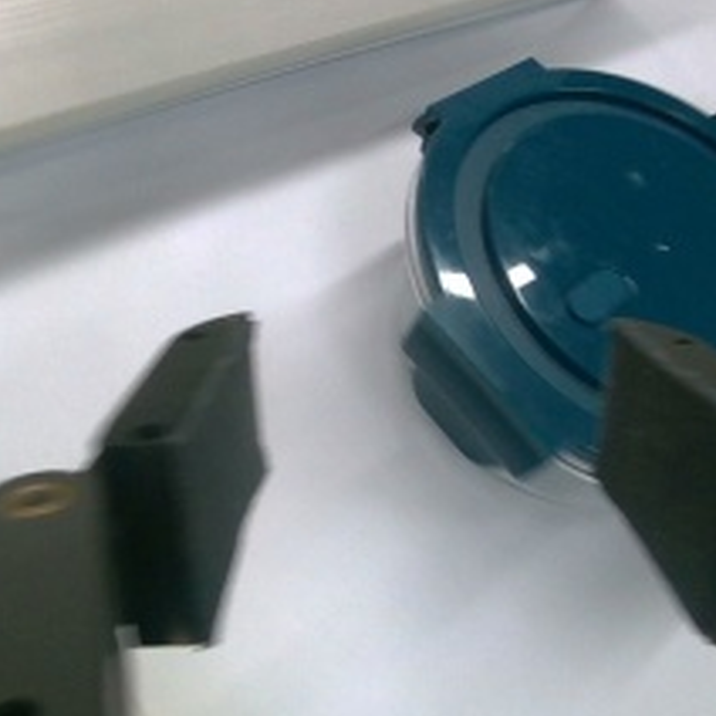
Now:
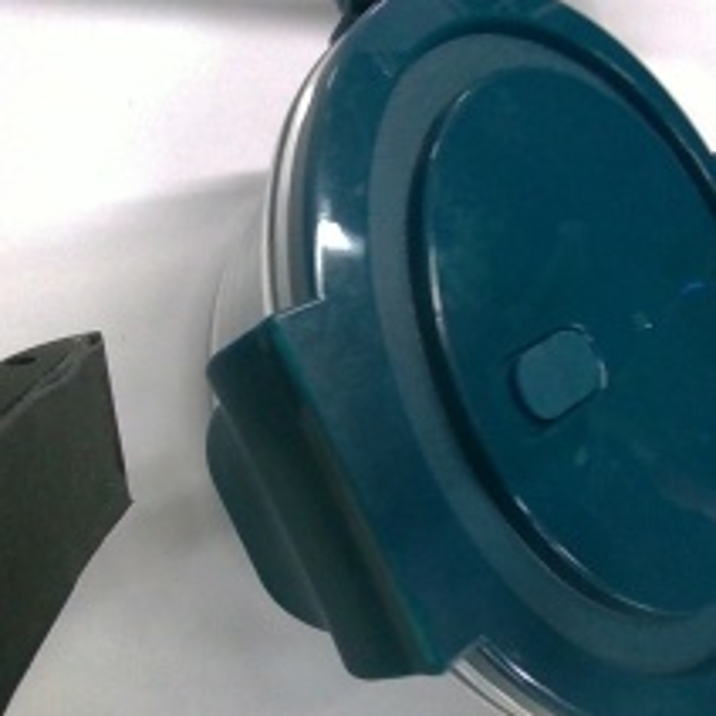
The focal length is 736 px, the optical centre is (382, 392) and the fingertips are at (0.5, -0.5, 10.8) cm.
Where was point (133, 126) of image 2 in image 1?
[324, 240]
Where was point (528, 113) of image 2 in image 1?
[548, 149]
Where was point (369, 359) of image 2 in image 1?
[480, 320]
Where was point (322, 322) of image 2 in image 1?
[450, 307]
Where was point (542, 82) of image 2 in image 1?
[555, 126]
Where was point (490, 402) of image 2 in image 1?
[557, 323]
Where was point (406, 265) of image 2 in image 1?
[488, 264]
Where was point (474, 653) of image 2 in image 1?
[577, 449]
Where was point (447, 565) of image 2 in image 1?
[550, 408]
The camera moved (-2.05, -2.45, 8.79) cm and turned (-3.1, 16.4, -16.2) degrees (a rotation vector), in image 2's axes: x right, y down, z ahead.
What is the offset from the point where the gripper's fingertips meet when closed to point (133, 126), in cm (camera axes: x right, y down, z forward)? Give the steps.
In image 1: (324, 240)
Lens distortion: small, but the point shifts too little to triangulate reliably
Depth by eye: about 16.4 cm
Right of the camera = (x - centre x) * depth / focal length = (133 - 382) * 16.4 / 736 = -5.5 cm
Down from the camera = (y - centre y) * depth / focal length = (126 - 392) * 16.4 / 736 = -5.9 cm
Offset = (right, down, depth) - fingertips = (-5.5, -5.9, 16.4) - (0.5, -0.5, 10.8) = (-6.0, -5.4, 5.6) cm
Between the fingers? no
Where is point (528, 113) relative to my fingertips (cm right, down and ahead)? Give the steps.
In image 1: (548, 149)
Lens distortion: small
With the camera's turn undone = (548, 149) rotated by (3.1, -16.4, 16.2) degrees = (404, 140)
Parallax in x = 404 - 528 = -124 px
Pixels from centre = 404 - 382 = 22 px
Depth = (focal length * move right - pixels from centre * move ahead) / parallax = (736 * (-2.05) - 22 * 8.79) / (-124) = (-1508.8 - 193.38) / (-124) = -1702.18 / (-124) = 13.7 cm
Right of the camera = (x - centre x) * depth / focal length = (528 - 382) * 13.7 / 736 = 2.7 cm
Down from the camera = (y - centre y) * depth / focal length = (113 - 392) * 13.7 / 736 = -5.2 cm
Offset = (right, down, depth) - fingertips = (2.7, -5.2, 13.7) - (0.5, -0.5, 10.8) = (2.2, -4.7, 2.9) cm
Between the fingers? no
